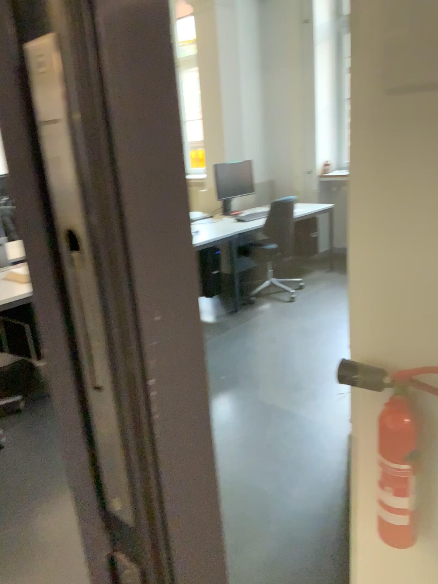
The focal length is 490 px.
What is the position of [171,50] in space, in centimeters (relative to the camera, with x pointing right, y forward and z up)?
(-3, 28, 14)

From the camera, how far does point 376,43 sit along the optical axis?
3.51 feet

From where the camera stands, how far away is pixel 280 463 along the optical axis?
7.72 ft

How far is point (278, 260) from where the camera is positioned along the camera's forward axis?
8.22ft

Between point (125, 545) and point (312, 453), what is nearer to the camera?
point (125, 545)

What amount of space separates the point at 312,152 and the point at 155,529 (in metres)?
2.08

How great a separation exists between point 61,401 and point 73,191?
0.20 metres

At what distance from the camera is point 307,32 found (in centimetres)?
210

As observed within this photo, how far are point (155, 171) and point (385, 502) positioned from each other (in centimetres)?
131

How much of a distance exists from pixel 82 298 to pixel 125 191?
0.27ft

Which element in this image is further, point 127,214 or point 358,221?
point 358,221

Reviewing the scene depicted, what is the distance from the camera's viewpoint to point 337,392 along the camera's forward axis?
2562 mm

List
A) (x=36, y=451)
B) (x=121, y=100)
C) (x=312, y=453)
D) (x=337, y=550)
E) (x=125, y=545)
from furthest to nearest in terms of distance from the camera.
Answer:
(x=36, y=451)
(x=312, y=453)
(x=337, y=550)
(x=125, y=545)
(x=121, y=100)

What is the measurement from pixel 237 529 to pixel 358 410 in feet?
3.36

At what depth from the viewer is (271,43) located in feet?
7.18

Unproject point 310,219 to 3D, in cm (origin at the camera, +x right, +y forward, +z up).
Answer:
(44, 232, 32)

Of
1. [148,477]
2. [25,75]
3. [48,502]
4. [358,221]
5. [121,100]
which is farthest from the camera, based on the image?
[48,502]

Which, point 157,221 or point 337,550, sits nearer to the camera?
point 157,221

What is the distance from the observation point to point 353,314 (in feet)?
4.16

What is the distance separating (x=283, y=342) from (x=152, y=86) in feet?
7.94

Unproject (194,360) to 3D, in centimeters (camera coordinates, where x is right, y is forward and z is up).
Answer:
(-2, 34, -5)

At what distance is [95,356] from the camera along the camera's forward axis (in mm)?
331

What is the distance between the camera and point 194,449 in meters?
0.36
